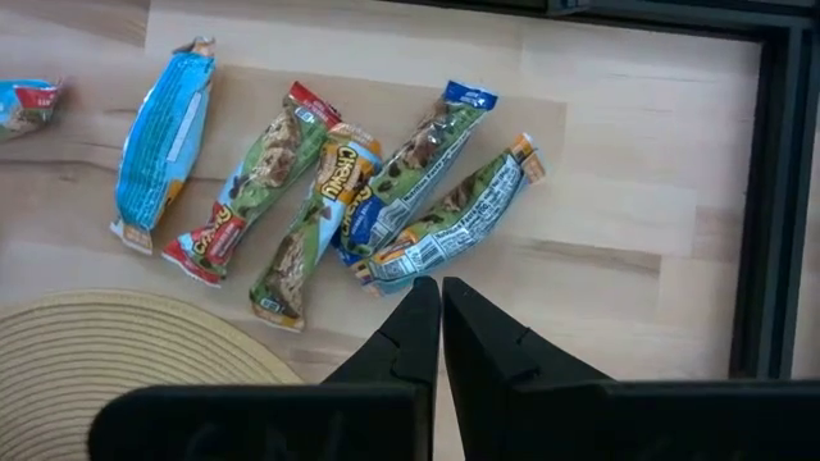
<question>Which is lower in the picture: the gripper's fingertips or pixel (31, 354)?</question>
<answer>pixel (31, 354)</answer>
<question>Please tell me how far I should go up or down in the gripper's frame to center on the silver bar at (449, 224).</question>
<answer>2.9 cm down</answer>
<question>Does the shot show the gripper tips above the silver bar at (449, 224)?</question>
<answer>no</answer>
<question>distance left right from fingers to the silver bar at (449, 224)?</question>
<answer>1.4 cm to the right</answer>
